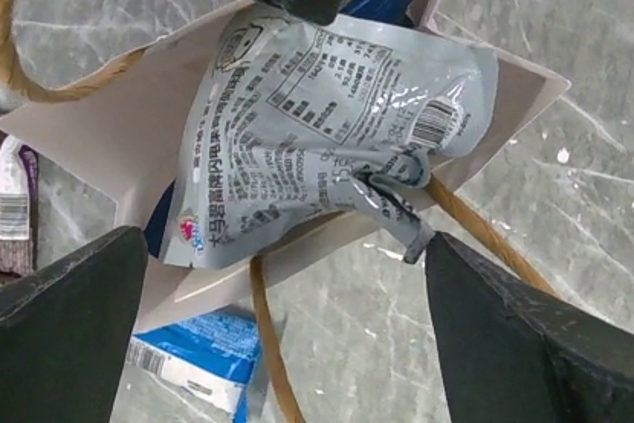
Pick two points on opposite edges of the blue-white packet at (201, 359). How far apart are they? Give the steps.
Real size: about 5.2 cm
Opposite edges: (185, 387), (229, 314)
Size in the image = sqrt((229 - 185)^2 + (387 - 314)^2) = 85 px
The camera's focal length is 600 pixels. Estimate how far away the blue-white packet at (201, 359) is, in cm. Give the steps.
Depth = focal length * real size / size in the image = 600 * 5.2 / 85 = 36.7 cm
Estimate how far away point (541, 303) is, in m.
0.098
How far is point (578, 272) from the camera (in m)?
0.335
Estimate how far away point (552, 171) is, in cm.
34.1
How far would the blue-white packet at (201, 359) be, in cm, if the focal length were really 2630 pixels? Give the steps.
Depth = focal length * real size / size in the image = 2630 * 5.2 / 85 = 160.9 cm
